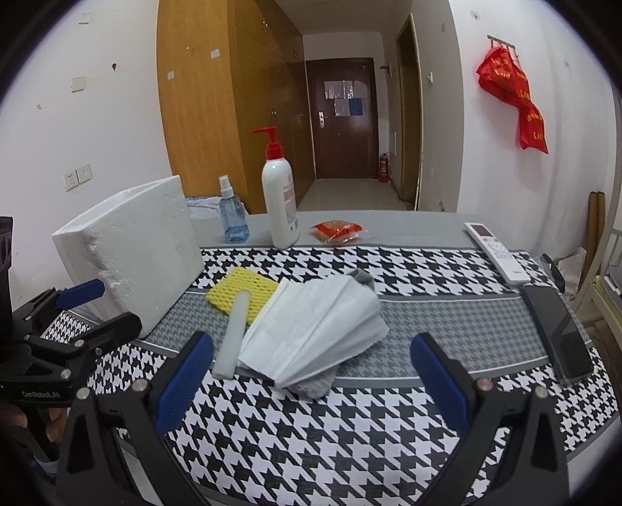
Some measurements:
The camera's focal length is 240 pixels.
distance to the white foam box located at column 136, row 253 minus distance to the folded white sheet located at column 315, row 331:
3.3cm
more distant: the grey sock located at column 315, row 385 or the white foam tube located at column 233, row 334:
the white foam tube
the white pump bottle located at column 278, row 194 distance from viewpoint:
34.7cm
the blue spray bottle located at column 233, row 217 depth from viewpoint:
41.5cm
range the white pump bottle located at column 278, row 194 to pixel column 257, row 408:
28.7cm
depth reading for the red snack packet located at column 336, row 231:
38.7cm
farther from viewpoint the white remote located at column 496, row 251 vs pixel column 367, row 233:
pixel column 367, row 233
